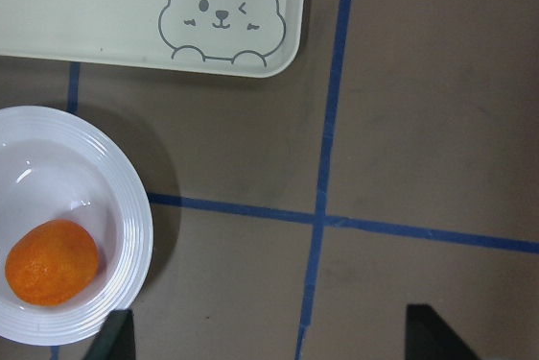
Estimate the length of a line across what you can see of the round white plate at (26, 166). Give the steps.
Physical size ≈ 22.5 cm
Opposite edges: (38, 107), (38, 344)
Size in the image = 344 − 107 = 237 px
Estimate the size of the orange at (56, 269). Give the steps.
Physical size ≈ 6.9 cm
Opposite edges: (31, 231), (73, 295)
Size in the image = √((73 − 31)² + (295 − 231)²) = 77 px
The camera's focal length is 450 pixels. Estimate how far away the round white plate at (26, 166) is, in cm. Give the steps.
Distance from the camera = focal length × physical size ÷ size in the image = 450 × 22.5 ÷ 237 = 42.7 cm
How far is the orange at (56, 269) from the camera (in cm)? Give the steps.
Distance from the camera = focal length × physical size ÷ size in the image = 450 × 6.9 ÷ 77 = 40.3 cm
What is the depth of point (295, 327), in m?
0.424
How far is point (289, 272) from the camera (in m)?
0.420
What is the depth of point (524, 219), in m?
0.391
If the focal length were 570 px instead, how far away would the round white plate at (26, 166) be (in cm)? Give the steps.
Distance from the camera = focal length × physical size ÷ size in the image = 570 × 22.5 ÷ 237 = 54.1 cm
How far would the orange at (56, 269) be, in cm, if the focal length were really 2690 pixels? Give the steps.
Distance from the camera = focal length × physical size ÷ size in the image = 2690 × 6.9 ÷ 77 = 241.1 cm
